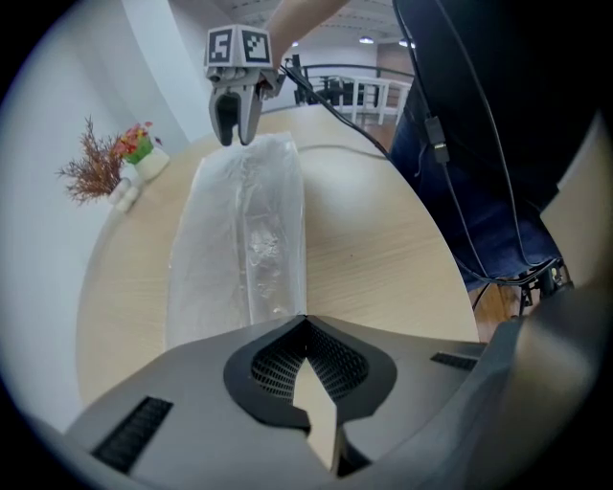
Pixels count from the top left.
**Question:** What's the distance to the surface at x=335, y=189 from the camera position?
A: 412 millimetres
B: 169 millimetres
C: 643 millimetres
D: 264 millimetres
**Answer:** B

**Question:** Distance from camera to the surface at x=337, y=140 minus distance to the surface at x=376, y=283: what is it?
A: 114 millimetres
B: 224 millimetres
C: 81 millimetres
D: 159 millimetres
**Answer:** A

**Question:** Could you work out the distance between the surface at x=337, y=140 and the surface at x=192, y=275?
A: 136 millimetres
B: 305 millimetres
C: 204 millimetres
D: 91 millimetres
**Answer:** B

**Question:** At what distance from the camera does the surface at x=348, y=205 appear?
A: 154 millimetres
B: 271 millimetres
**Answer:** A

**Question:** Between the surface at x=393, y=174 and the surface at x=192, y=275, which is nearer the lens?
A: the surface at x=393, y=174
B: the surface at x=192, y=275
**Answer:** B

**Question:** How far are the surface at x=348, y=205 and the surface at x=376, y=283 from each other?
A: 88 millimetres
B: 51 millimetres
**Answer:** A

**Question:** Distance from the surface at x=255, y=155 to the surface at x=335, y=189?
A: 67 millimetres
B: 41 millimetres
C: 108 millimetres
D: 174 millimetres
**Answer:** D

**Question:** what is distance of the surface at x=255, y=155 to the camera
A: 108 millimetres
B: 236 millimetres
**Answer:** B

